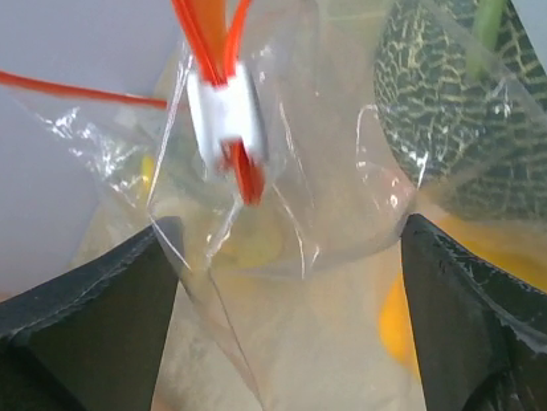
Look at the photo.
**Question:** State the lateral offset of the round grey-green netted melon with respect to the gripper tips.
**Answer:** Right 53 mm.

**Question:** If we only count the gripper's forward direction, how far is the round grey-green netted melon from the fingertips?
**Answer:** Approximately 24 mm.

